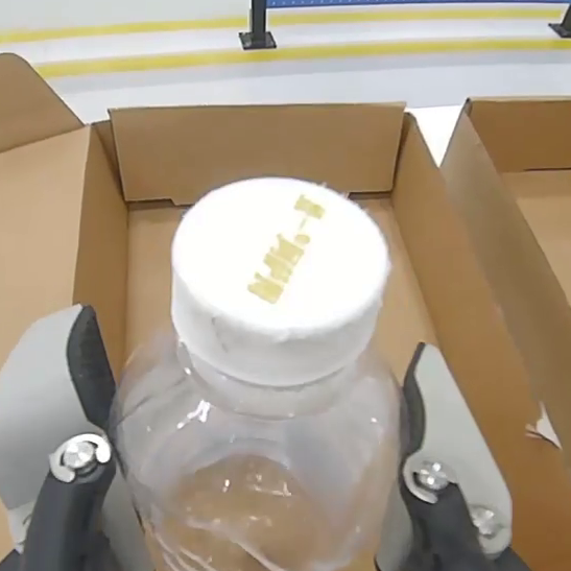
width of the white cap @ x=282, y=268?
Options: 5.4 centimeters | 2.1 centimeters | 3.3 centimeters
3.3 centimeters
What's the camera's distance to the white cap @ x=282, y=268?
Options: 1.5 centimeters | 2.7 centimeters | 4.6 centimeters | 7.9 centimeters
7.9 centimeters
